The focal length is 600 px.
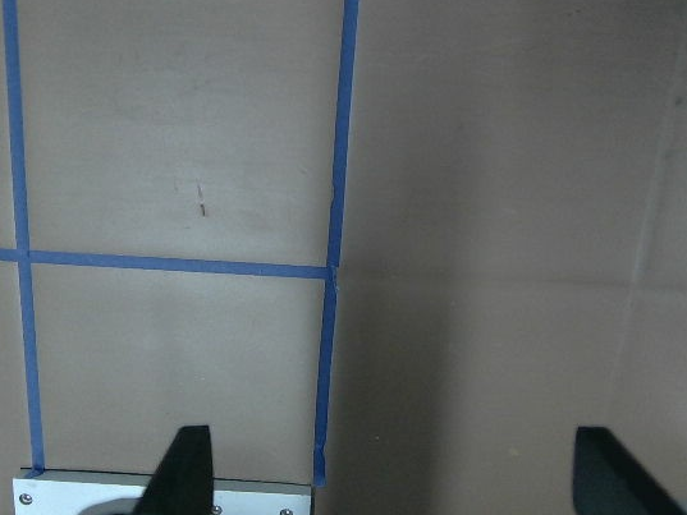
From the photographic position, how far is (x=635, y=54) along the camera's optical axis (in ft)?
1.415

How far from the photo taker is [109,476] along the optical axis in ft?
1.695

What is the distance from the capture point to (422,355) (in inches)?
19.43

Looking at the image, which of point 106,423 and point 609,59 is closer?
point 609,59

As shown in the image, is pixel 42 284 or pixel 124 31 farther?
pixel 42 284

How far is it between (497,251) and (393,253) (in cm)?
8.1

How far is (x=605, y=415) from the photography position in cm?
51.1

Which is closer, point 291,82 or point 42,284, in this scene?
point 291,82

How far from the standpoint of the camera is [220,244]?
0.466 metres

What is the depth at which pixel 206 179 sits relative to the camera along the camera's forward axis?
0.452m

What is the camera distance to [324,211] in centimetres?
46.0

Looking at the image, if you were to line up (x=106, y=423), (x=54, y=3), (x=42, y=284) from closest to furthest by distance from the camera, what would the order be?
1. (x=54, y=3)
2. (x=42, y=284)
3. (x=106, y=423)

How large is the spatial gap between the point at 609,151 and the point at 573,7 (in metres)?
0.108

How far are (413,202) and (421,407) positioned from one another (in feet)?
0.574

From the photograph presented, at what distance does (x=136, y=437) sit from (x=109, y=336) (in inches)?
3.70

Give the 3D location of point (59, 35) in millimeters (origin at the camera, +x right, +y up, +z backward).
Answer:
(-203, 159, -423)

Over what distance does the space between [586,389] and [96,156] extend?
17.13 inches

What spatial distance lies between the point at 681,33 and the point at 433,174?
0.202 m

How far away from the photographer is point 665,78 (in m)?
0.436

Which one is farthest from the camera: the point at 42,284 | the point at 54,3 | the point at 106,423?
the point at 106,423

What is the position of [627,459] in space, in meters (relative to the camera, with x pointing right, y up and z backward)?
(0.055, -0.039, -0.117)

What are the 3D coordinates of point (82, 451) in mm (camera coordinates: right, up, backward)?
(-224, -167, -514)

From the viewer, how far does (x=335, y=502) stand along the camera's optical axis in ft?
1.737
